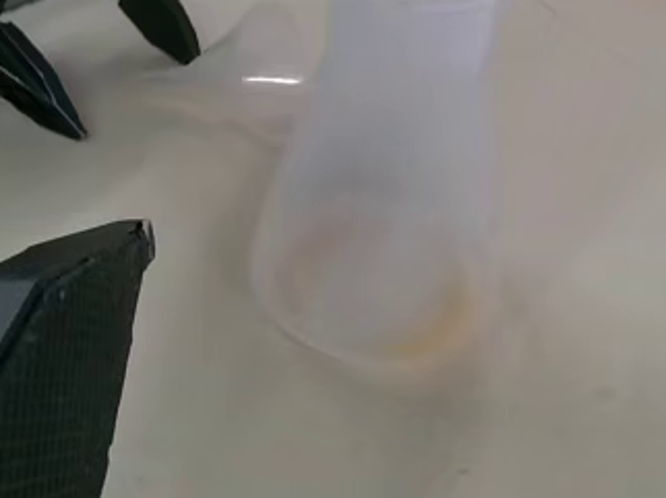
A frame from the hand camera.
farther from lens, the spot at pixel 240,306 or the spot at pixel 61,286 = spot at pixel 240,306
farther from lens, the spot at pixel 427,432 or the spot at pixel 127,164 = spot at pixel 127,164
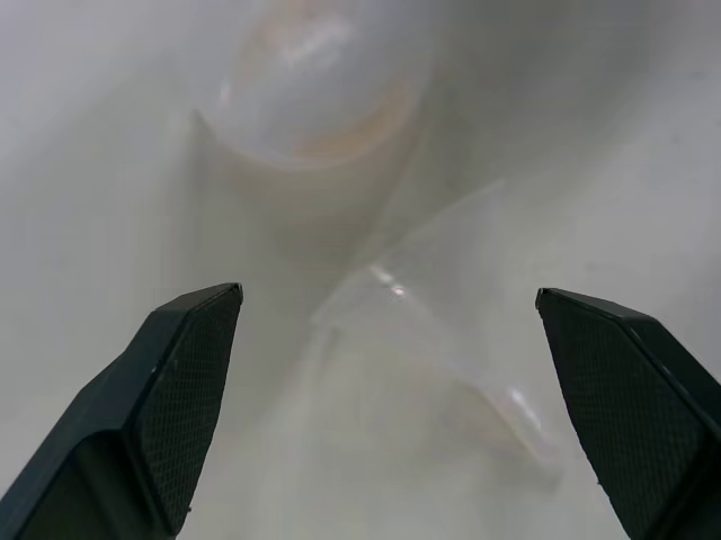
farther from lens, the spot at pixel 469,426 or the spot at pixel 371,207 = spot at pixel 371,207
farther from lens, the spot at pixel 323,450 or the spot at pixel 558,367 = spot at pixel 323,450
